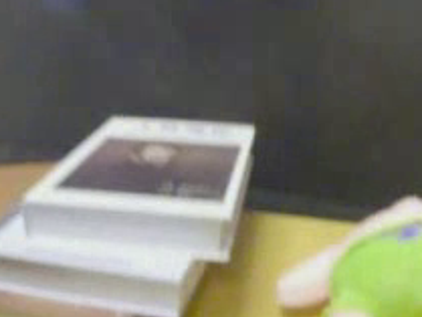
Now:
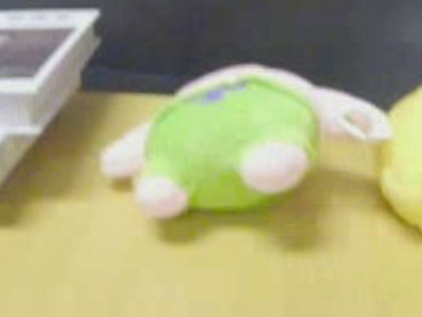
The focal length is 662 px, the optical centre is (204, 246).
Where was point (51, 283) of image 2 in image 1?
out of view
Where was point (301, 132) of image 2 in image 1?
out of view
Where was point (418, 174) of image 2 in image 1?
out of view
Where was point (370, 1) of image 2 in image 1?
out of view
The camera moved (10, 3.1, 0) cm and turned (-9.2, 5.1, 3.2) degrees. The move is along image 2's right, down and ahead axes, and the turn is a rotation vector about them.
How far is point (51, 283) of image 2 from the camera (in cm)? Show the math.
In image 1: out of view, so can't triangulate
Depth ~ 44.6 cm
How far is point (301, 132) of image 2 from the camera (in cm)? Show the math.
In image 1: out of view, so can't triangulate
Depth ~ 45.6 cm
